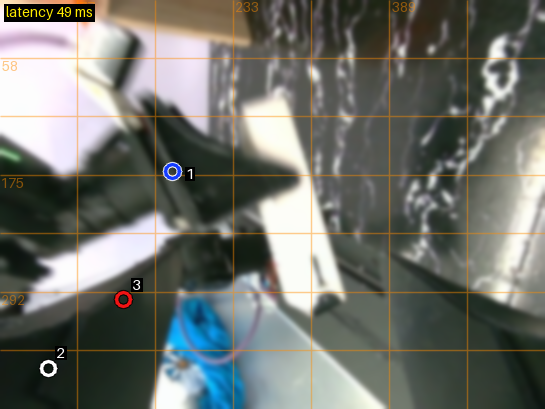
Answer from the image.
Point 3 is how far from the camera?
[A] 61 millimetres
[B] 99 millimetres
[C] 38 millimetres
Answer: [B]
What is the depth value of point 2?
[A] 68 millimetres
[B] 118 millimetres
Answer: [A]
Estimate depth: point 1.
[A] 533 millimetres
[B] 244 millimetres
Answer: [B]
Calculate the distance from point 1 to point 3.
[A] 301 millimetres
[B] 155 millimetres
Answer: [B]
